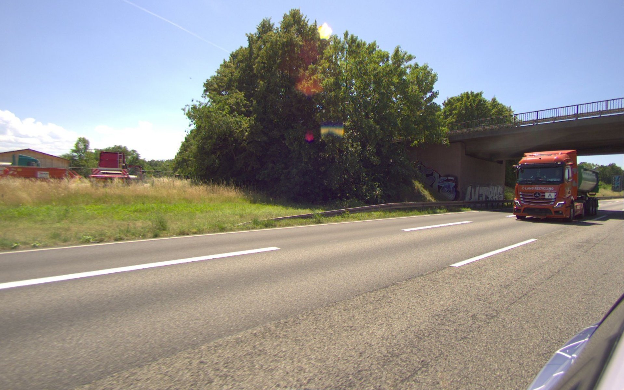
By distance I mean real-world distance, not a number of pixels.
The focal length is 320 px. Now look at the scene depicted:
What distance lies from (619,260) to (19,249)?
13.5 m

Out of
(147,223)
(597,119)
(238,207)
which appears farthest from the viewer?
(597,119)

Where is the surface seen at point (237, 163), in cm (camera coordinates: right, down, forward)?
(-604, -228, 2750)

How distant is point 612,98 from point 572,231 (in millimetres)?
16086

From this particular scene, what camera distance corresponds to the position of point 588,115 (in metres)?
21.7

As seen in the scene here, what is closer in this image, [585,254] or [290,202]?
[585,254]

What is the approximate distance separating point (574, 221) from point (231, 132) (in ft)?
77.7

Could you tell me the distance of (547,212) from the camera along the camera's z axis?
16681 millimetres

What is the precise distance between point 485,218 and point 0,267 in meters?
18.9

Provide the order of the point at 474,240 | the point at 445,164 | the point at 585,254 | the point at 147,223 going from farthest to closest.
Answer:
the point at 445,164, the point at 147,223, the point at 474,240, the point at 585,254

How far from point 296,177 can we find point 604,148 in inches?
1081

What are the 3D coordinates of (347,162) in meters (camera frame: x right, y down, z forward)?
(3.12, -2.18, 25.10)

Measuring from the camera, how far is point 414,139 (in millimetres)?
29108

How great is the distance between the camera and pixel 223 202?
1926cm

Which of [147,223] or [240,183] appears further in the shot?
[240,183]

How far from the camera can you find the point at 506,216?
18.6 metres

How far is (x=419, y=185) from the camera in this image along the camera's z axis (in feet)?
99.1

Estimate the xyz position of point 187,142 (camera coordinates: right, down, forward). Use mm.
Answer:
(-10461, -4105, 28103)

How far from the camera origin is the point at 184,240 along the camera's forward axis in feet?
30.9

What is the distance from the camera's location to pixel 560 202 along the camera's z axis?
16.4 m

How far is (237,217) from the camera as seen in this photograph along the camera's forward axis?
13301 mm

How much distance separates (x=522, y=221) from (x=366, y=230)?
9.11 meters

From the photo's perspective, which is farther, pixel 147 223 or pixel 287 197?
pixel 287 197
